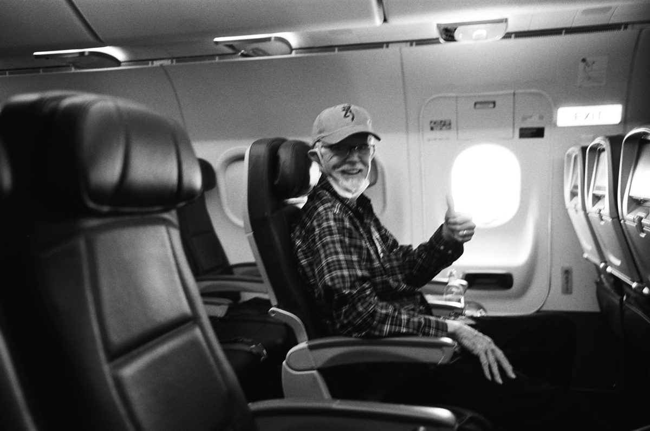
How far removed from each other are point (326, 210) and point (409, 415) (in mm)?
936

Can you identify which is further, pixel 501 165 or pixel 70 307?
pixel 501 165

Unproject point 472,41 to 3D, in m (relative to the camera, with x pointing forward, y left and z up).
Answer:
(3.54, -1.05, 1.24)

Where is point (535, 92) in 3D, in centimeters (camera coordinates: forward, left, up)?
(373, -159, 93)

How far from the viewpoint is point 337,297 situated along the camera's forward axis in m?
1.85

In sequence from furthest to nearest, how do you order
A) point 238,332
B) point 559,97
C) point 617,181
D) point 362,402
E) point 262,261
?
1. point 559,97
2. point 238,332
3. point 617,181
4. point 262,261
5. point 362,402

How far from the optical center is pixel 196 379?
121 cm

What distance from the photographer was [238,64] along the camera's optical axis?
4.26m

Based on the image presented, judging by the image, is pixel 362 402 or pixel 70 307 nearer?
pixel 70 307

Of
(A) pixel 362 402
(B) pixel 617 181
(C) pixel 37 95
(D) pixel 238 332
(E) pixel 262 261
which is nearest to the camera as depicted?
(C) pixel 37 95

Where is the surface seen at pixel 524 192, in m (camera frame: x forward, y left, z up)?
(3.90, -1.56, 0.18)

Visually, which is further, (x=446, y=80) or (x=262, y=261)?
(x=446, y=80)

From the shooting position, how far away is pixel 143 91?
4.67 metres

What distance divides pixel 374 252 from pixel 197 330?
3.47 ft

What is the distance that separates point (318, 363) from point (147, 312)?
896mm

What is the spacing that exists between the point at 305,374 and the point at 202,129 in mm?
3243

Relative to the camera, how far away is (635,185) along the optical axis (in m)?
2.25

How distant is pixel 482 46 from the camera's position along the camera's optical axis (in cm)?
374

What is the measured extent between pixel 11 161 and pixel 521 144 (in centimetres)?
363

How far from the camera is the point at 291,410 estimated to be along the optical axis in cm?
138

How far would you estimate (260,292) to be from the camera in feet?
10.1

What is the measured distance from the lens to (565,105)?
372cm

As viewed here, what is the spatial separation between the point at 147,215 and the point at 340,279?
33.6 inches
